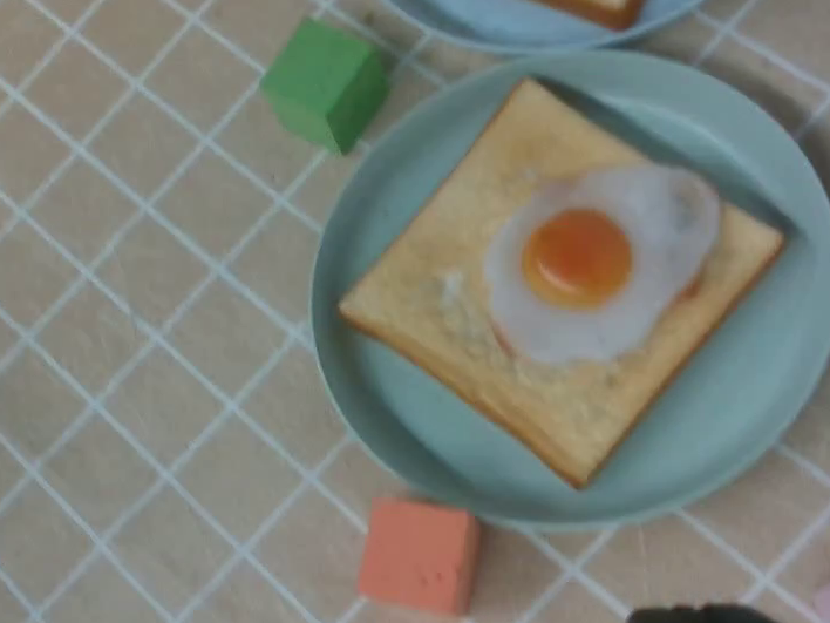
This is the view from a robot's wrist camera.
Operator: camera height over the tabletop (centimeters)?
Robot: 39.6
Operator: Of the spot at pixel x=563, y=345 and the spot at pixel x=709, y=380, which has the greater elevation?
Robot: spot at pixel x=563, y=345
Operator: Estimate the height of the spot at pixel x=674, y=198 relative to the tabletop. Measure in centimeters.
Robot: 2.5
